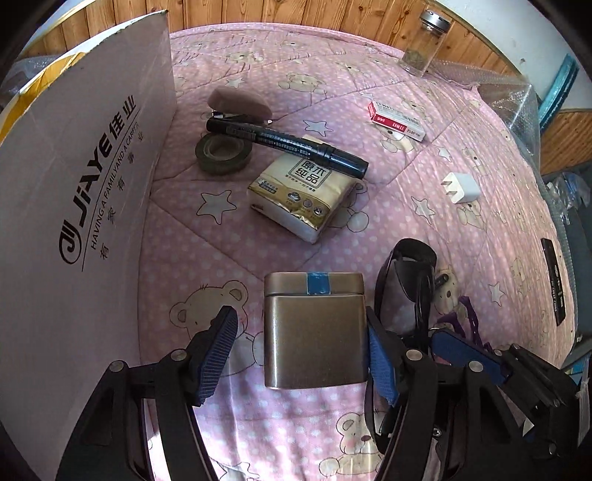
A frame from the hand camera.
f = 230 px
Measured from the camera, the farther of the surface at (292, 81) and the surface at (303, 235) is the surface at (292, 81).
The 3D distance between the surface at (343, 89) and the surface at (142, 286) comes to 0.314 meters.
In camera coordinates, the surface at (218, 429) has a depth of 0.101 meters.
The surface at (322, 312) lies at a distance from the surface at (218, 429) of about 0.102 meters.
